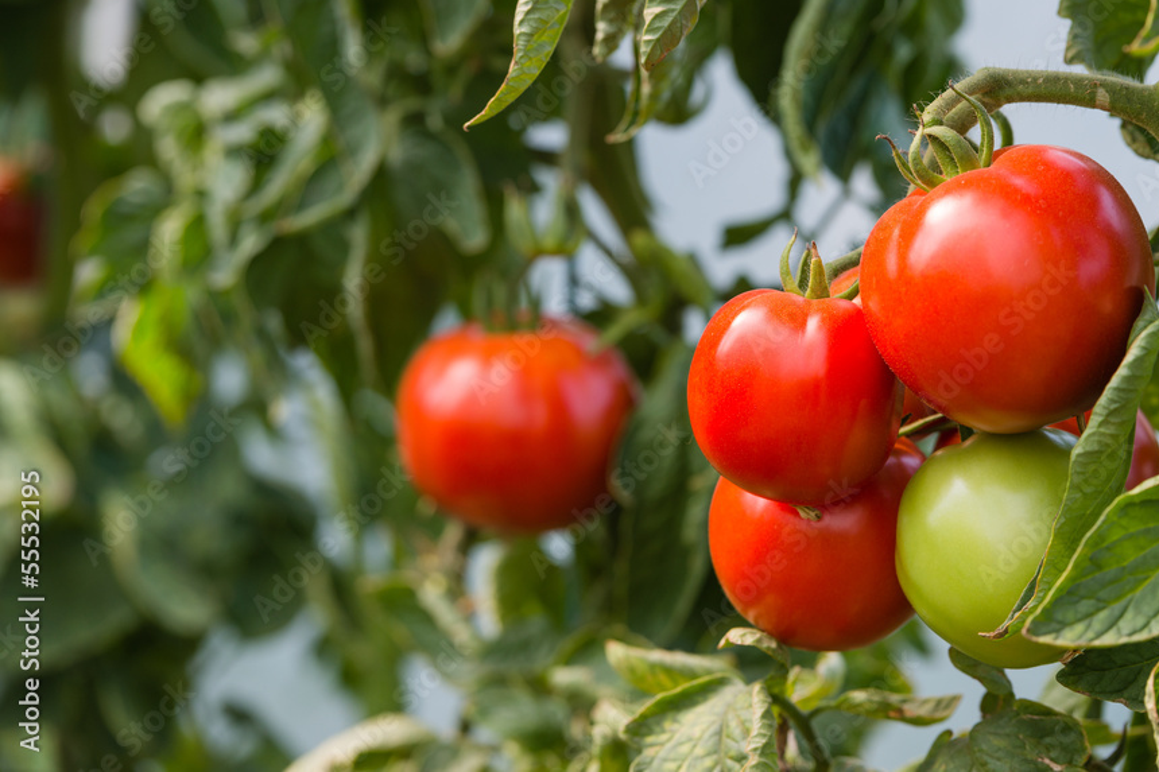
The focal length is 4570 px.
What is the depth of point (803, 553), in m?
1.10
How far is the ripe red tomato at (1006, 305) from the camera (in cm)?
104.3
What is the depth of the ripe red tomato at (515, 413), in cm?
164.1
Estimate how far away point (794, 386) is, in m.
1.07
